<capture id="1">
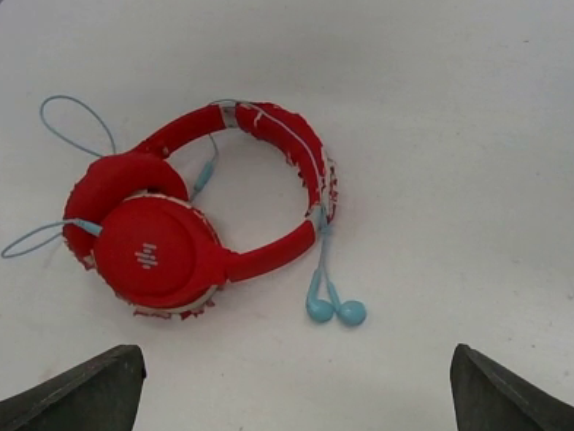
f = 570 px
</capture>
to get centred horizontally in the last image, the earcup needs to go right.
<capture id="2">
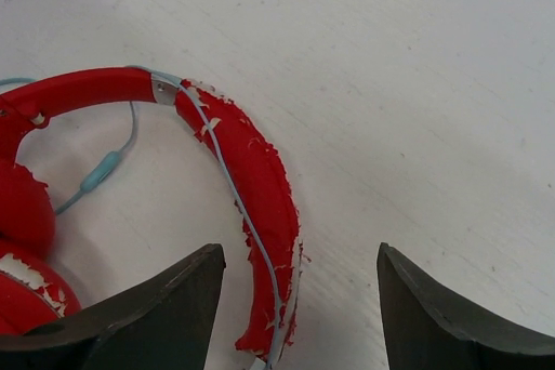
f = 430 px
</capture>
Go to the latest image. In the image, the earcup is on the left.
